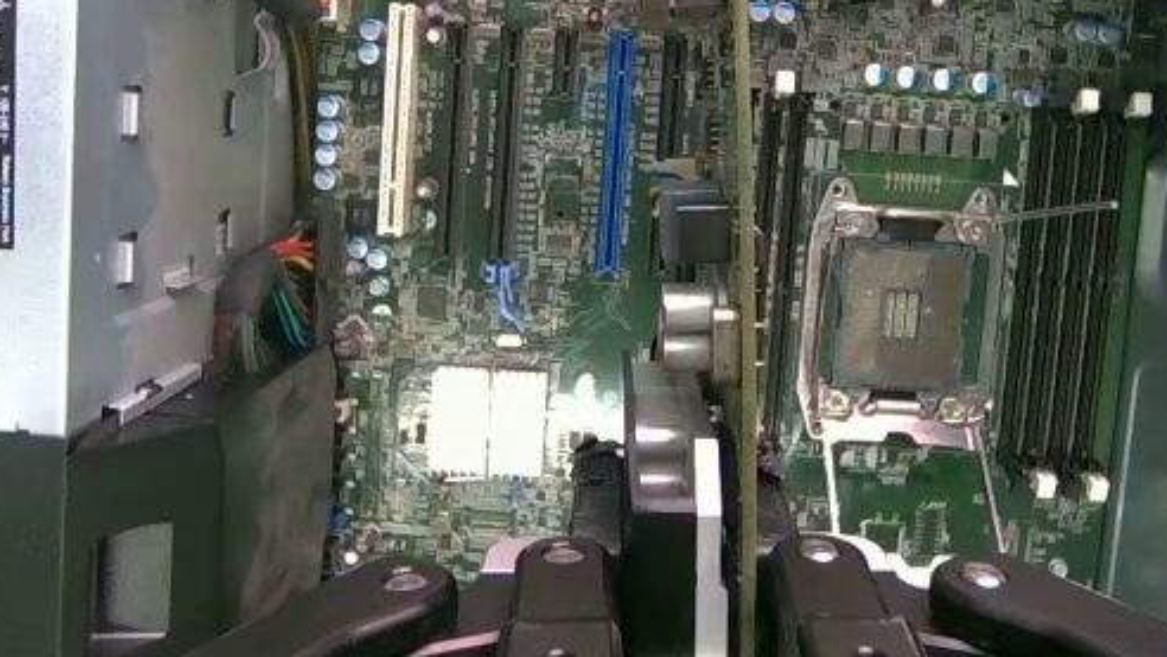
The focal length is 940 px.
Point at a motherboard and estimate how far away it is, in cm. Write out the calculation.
Location: (523, 134)
Opposite edges: (339, 223), (1131, 229)
Apparent size = sqrt((1131 - 339)**2 + (229 - 223)**2) = 792 px
Physical size ~ 30.6 cm
Distance = focal length * physical size / apparent size = 940 * 30.6 / 792 = 36.3 cm
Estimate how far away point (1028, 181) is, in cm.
35.9
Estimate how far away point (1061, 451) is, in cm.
36.5
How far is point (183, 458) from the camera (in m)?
0.24
